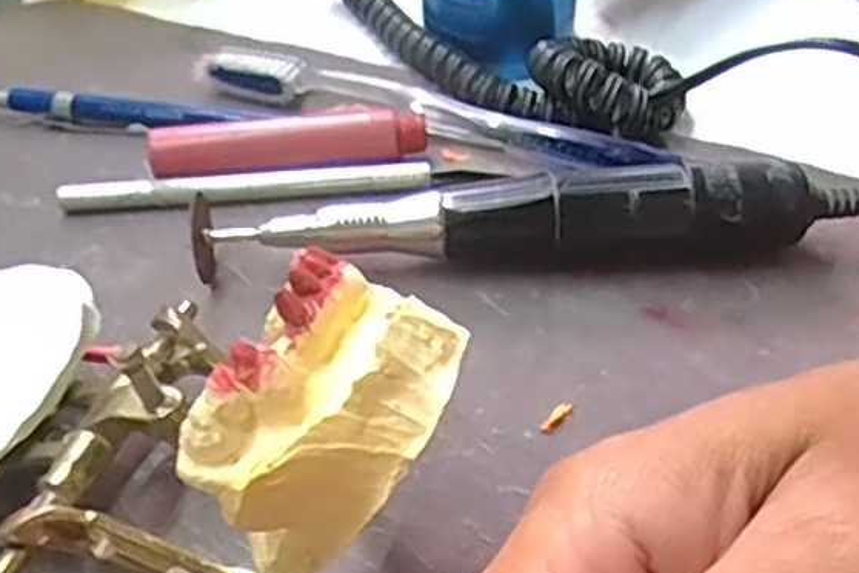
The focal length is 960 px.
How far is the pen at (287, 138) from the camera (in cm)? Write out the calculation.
Edges: (147, 152), (425, 131)
True size parallel to the image plane ≈ 8.9 cm
Size in pixels = √((425 - 147)² + (152 - 131)²) = 279 px
Depth = focal length · true size / size in pixels = 960 · 8.9 / 279 = 30.6 cm
